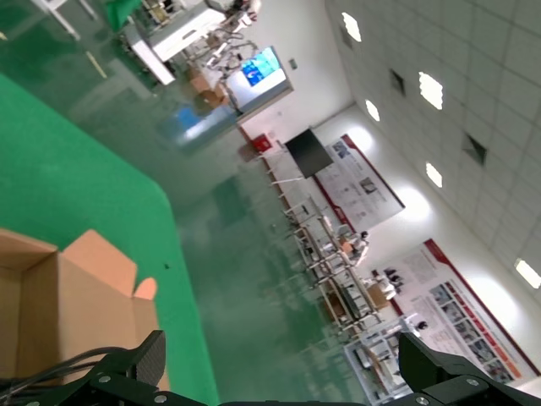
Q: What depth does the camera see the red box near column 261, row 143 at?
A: 666.3 centimeters.
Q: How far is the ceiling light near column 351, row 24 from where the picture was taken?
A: 563.1 centimeters.
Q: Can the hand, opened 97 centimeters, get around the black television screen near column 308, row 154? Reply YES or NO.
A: YES.
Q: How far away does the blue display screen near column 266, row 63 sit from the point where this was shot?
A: 638.4 centimeters.
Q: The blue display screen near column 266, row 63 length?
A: 69.8 centimeters.
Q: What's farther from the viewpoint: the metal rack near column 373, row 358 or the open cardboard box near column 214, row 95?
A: The open cardboard box.
